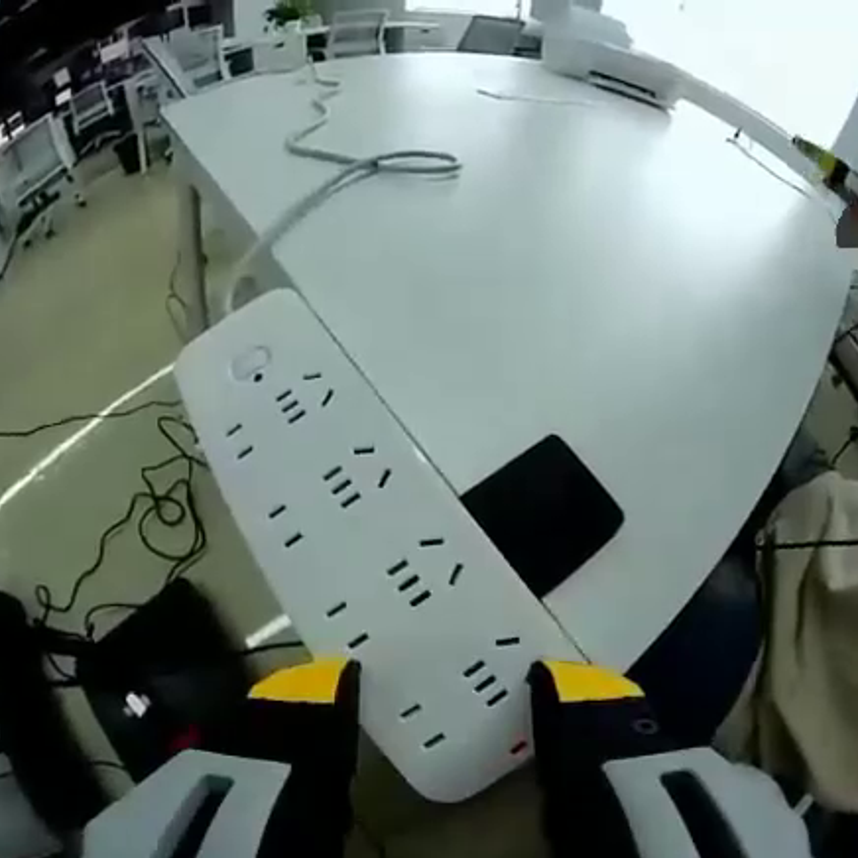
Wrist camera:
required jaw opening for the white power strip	0.07 m
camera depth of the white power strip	0.13 m
